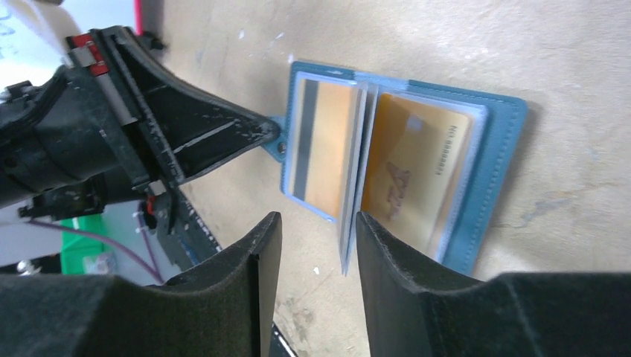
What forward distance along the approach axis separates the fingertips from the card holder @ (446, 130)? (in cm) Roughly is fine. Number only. 4
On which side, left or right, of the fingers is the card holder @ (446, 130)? right
